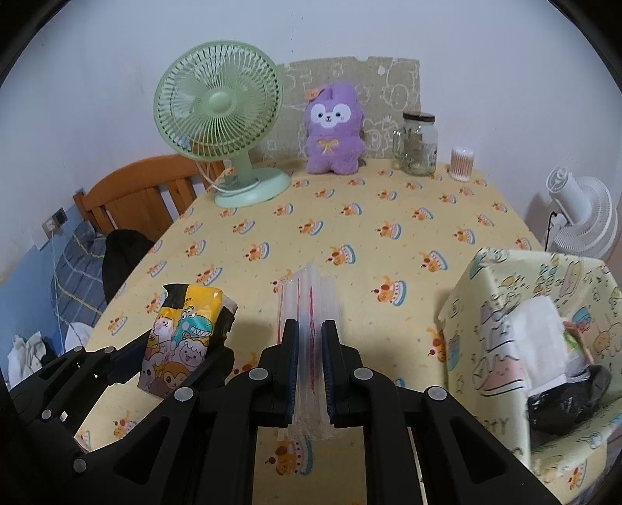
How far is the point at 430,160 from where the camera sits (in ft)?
1.43

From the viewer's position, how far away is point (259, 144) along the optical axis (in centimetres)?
59.1

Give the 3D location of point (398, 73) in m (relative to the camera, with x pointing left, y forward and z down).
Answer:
(-0.210, 0.398, -0.460)

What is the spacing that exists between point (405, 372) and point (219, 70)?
0.45 m

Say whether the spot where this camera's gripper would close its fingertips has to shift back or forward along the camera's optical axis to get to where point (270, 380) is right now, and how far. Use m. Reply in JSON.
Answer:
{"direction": "back", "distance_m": 0.054}

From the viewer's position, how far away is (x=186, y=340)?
0.367 ft

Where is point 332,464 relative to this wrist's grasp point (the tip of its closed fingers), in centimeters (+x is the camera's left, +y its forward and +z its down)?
(-1.6, 0.4, 10.9)

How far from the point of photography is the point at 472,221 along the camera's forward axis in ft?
1.05

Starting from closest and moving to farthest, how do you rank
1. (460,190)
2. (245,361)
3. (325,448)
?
(325,448), (245,361), (460,190)

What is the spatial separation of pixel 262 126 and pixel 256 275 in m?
0.26

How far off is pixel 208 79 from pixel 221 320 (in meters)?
0.35

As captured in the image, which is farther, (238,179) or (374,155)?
(374,155)

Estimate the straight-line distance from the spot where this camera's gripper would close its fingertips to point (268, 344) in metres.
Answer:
0.11

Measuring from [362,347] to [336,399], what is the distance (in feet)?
0.47

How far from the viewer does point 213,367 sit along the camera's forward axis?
10.5 cm

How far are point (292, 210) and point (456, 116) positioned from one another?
1.614ft

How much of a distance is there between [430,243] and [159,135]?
0.81 metres

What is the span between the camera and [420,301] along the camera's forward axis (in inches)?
9.12

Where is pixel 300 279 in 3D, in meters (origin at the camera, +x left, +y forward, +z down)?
(0.006, 0.155, 0.007)

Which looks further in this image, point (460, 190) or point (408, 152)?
point (408, 152)

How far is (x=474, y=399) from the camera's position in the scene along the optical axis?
10.2cm

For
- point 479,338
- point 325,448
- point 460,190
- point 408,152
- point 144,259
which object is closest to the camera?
point 479,338

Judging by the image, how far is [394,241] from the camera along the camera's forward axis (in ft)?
1.01

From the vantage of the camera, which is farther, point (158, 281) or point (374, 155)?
point (374, 155)

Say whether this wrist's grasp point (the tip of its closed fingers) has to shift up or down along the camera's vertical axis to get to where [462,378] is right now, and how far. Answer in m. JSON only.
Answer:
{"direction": "down", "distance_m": 0.040}

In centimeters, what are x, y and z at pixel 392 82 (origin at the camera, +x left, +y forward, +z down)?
(-19.8, 42.0, -44.0)

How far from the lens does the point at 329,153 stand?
47.2 centimetres
